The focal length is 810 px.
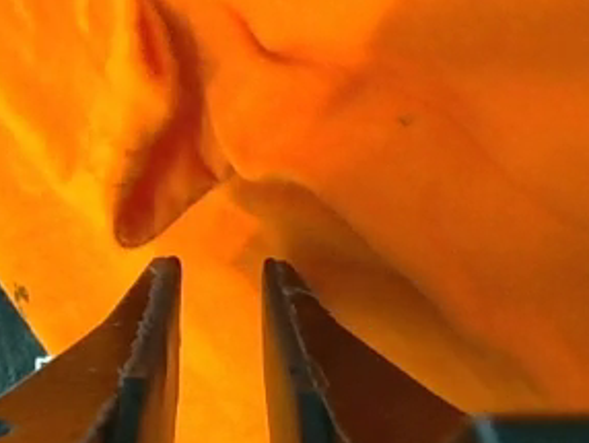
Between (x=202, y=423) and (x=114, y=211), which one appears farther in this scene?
(x=202, y=423)

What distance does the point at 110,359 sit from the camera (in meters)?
0.096

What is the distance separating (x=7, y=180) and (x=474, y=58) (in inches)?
4.72

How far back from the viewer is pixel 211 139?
14.9cm

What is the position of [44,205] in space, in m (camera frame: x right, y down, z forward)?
(-0.060, -0.004, 0.189)

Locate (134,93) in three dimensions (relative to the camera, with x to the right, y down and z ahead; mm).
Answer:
(-29, -23, 145)

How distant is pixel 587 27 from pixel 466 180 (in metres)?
0.031

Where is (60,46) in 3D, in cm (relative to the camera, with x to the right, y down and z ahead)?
(-4.5, -3.4, 15.2)

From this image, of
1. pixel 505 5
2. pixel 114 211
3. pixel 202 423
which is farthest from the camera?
pixel 202 423

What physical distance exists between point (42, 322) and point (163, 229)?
52 mm

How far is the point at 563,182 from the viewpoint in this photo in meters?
0.128

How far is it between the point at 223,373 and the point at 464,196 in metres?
0.066

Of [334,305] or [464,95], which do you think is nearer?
[464,95]

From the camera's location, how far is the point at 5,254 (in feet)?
0.637

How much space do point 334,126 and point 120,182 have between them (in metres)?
0.043

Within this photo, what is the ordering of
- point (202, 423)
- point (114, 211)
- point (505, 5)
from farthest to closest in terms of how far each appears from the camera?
point (202, 423)
point (114, 211)
point (505, 5)

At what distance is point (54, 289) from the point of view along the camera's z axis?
18.7 cm

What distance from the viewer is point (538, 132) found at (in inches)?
5.06

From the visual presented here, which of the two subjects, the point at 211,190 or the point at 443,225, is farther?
the point at 211,190

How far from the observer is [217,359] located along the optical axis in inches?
6.73

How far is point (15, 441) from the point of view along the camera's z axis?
0.070 metres

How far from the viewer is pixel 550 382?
13.5cm

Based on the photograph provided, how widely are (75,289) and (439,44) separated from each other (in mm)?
103
